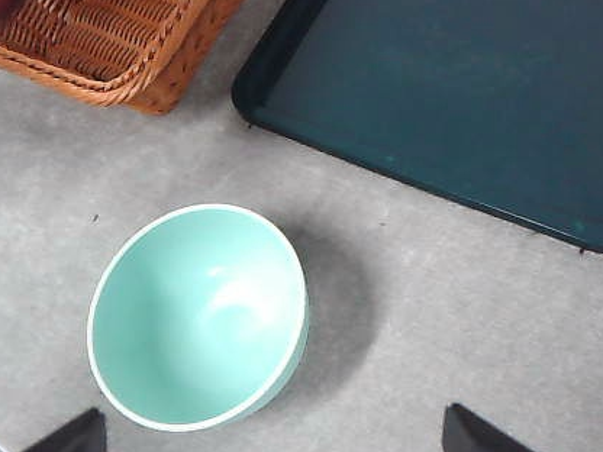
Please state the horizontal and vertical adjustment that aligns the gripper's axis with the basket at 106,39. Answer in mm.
To center the basket at 106,39 on the tool axis, the gripper moves 125 mm left and 56 mm up.
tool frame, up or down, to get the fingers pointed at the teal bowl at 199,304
In gripper coordinates, pointing straight at the teal bowl at 199,304 requires the gripper to move down.
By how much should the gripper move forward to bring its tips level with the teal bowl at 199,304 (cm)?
24.3 cm along the approach axis.
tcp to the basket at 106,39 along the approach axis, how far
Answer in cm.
Estimated 41.7 cm.
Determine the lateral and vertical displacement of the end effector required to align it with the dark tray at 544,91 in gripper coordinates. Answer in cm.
The in-plane displacement from the gripper axis to the dark tray at 544,91 amounts to 15.0 cm right and 3.3 cm up.
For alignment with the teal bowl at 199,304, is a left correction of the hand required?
yes
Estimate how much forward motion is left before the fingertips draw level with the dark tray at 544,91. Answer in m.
Estimated 0.271 m.
